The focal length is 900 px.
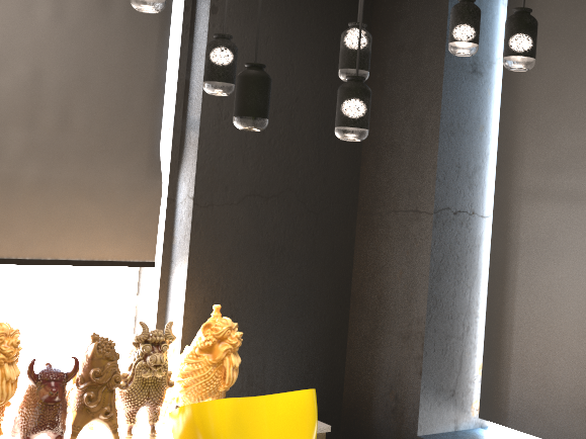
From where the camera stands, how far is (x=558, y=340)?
4.65 metres

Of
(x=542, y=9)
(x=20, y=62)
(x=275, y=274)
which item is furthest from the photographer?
(x=275, y=274)

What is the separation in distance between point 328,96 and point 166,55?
974 mm

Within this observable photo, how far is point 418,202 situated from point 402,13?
114 centimetres

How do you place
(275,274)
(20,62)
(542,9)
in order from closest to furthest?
(20,62), (542,9), (275,274)

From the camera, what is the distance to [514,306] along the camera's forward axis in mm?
4916

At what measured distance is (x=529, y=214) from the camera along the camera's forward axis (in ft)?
15.9

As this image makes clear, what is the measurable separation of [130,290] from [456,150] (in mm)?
2015

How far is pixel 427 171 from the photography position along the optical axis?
16.2 ft

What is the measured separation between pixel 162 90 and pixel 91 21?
0.53m

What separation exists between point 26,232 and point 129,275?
2.57 feet

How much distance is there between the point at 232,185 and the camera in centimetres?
495

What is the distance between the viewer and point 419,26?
504 cm

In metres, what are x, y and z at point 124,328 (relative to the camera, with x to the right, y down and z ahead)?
(-0.95, 0.61, 5.21)

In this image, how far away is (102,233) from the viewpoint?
4.80m

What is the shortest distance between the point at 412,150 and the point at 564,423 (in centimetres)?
167

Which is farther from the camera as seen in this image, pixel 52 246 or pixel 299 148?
pixel 299 148

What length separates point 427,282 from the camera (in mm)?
4890

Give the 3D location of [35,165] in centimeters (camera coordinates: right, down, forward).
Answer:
(-128, -27, 458)

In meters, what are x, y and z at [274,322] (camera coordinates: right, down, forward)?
(-0.10, 0.58, 5.17)

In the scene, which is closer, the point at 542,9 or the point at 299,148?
the point at 542,9

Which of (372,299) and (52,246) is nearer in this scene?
(52,246)

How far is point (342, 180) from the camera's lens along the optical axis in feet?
17.6
